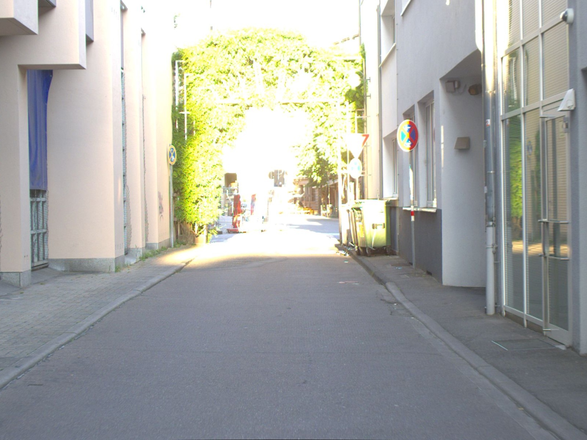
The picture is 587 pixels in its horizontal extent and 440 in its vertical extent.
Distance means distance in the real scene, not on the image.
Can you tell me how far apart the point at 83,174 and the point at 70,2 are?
5205 mm

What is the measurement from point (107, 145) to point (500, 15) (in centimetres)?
1133

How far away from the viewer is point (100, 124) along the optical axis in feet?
81.3

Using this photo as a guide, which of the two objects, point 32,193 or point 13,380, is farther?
point 32,193

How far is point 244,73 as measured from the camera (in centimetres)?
4050

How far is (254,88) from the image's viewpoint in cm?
4064

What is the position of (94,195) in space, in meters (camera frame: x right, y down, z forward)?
(-3.93, -0.48, 24.80)

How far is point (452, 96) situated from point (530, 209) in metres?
6.79

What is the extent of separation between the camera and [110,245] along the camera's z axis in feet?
81.4

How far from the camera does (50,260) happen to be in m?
23.8

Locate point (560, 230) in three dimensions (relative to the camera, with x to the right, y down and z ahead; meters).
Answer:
(2.71, 0.11, 12.78)

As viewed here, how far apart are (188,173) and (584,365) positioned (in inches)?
1154

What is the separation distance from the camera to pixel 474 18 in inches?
695

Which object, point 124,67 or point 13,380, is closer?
point 13,380

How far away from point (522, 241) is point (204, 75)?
26094mm

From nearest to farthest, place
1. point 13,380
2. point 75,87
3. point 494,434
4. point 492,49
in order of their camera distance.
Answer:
point 494,434, point 13,380, point 492,49, point 75,87

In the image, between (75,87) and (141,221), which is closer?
(75,87)

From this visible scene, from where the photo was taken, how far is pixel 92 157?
81.3 feet

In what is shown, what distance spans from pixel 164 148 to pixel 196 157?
19.1 ft

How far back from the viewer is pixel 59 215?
81.3 ft

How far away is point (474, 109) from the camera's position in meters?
20.2

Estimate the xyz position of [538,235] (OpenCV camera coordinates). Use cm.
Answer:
(270, 17, 1393)

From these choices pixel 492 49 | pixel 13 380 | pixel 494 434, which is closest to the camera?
pixel 494 434
